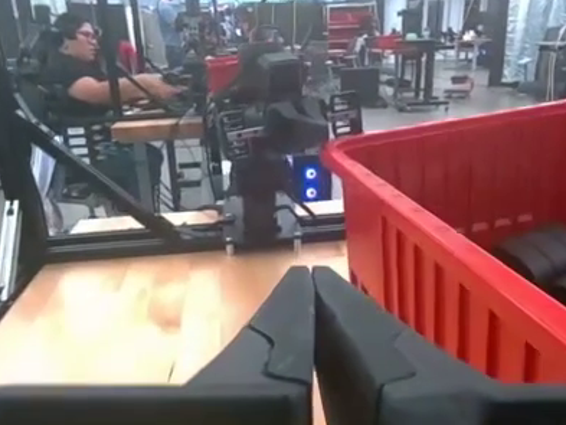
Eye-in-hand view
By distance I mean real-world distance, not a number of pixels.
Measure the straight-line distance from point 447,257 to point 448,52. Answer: 226.8 inches.
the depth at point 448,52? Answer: 213.5 inches.
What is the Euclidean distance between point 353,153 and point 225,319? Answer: 9.8 inches.
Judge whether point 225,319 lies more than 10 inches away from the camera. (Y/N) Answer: Y.
